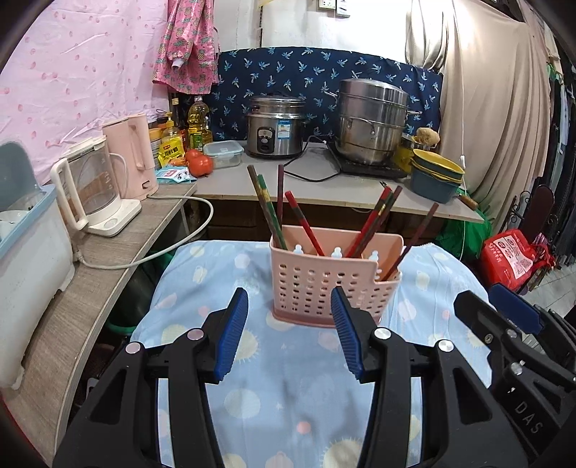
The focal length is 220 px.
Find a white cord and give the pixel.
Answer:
[172,248]

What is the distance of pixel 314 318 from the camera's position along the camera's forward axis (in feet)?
1.09

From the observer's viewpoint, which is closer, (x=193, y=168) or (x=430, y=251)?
(x=430, y=251)

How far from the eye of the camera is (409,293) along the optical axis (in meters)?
0.38

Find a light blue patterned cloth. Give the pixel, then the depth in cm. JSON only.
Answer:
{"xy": [288, 399], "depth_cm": 23.9}

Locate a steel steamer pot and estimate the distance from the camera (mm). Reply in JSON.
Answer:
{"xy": [372, 120], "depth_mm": 669}

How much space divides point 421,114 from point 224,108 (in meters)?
1.03

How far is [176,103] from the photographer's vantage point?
0.77 m

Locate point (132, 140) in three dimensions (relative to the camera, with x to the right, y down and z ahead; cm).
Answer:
(-39.9, -23.7, 42.7)

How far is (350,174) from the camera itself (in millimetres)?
803

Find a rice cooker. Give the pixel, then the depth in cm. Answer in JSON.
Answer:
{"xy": [275, 126], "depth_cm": 78.2}

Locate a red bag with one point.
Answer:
(511, 255)

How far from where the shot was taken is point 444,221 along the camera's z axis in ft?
2.60

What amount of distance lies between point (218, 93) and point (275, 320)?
1118 millimetres

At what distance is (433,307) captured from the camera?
1.138ft

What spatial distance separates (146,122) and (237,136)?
76.6 cm

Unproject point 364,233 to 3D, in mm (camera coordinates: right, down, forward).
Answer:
(108, -1, 302)

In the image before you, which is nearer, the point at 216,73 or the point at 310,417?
the point at 310,417

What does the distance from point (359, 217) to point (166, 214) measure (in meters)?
0.63

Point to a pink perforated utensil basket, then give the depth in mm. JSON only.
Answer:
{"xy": [324, 284], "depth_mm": 287}

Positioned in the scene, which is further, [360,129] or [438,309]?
[360,129]

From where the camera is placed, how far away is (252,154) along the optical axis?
0.90 meters

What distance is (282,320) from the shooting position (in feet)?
1.14
